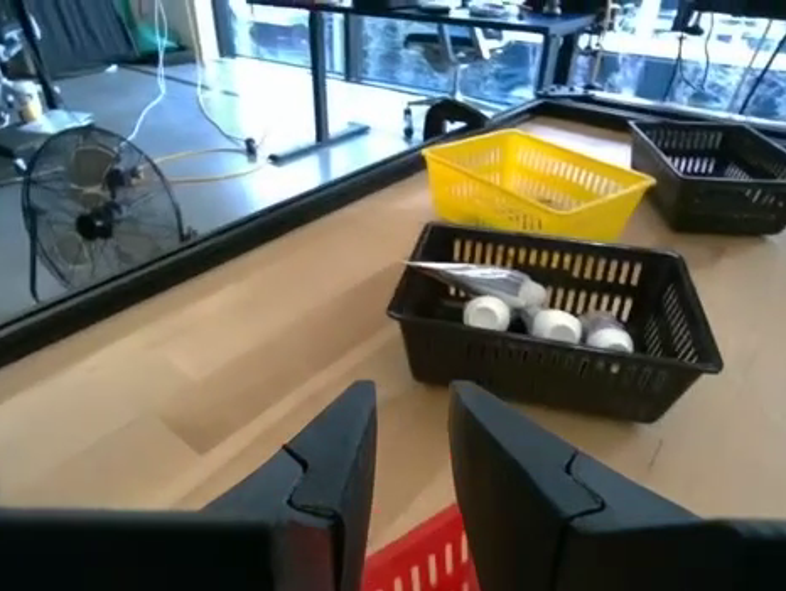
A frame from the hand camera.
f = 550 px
The approach-axis offset between the TCP and the black basket @ (629, 281) is 8.9 inches.
The approach-axis offset between the TCP and the red basket @ (419, 571) is 1.6 inches.
Horizontally, the black basket @ (629, 281) is offset from the gripper to the right.
